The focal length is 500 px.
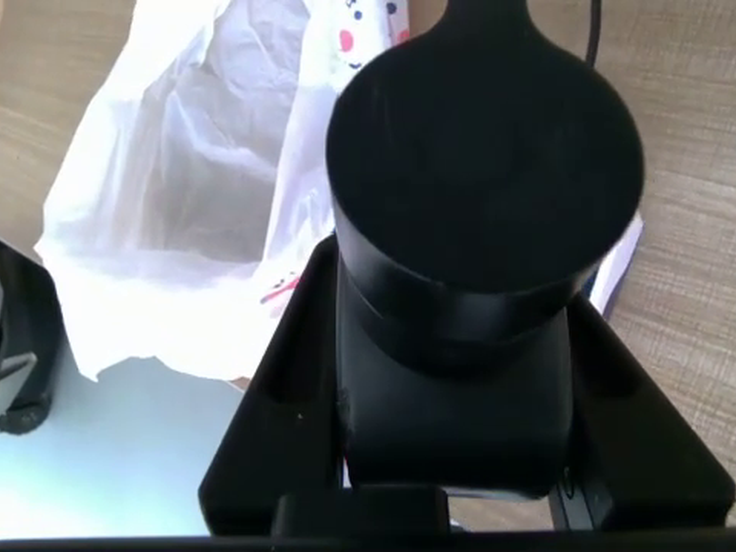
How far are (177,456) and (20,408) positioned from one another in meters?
0.685

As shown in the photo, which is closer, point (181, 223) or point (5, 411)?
point (181, 223)

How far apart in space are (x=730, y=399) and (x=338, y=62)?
0.270 meters

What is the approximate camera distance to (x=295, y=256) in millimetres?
290

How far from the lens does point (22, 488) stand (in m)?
1.736

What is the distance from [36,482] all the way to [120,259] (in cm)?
175.7

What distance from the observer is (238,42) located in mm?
378

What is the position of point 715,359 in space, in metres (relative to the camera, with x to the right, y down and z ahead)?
(0.157, 0.038, 0.219)

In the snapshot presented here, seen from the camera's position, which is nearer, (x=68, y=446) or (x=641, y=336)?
(x=641, y=336)

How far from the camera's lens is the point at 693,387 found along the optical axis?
0.728 feet

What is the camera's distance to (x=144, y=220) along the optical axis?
0.413m

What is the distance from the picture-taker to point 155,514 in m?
1.359

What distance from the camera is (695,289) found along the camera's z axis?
225mm

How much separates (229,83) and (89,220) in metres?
0.153

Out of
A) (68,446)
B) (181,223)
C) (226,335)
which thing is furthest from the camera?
(68,446)

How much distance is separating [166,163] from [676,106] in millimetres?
354

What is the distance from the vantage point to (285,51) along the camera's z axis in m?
0.348

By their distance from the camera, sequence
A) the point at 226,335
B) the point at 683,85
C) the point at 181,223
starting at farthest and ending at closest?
the point at 181,223 > the point at 226,335 > the point at 683,85

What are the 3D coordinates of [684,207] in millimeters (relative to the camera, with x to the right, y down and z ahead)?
(150, -32, 230)

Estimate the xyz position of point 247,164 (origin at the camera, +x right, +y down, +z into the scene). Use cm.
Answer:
(-8.7, -8.1, 36.6)

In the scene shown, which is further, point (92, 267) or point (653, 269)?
point (92, 267)

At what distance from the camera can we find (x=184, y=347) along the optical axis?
32.0 cm

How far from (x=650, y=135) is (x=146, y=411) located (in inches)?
57.86
